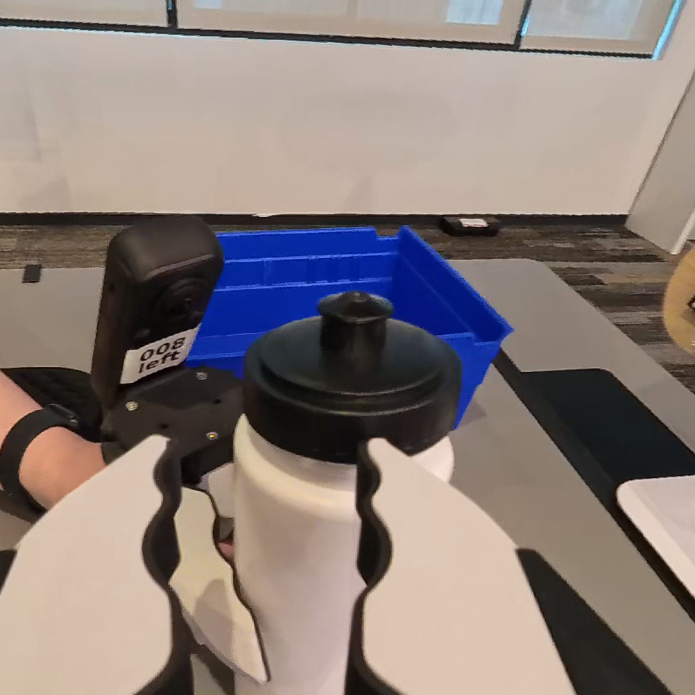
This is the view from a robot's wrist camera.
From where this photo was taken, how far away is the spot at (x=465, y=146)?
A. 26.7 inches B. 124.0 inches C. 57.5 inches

B.

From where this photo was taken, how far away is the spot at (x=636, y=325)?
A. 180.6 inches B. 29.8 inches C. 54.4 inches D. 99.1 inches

D.

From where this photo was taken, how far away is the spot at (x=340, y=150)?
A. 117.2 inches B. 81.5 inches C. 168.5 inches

A.

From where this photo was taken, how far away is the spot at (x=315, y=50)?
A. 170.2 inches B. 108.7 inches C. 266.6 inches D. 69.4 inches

B.

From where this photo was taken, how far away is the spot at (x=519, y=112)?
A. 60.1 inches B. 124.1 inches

B.

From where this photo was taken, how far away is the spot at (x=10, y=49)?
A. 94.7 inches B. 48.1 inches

A.

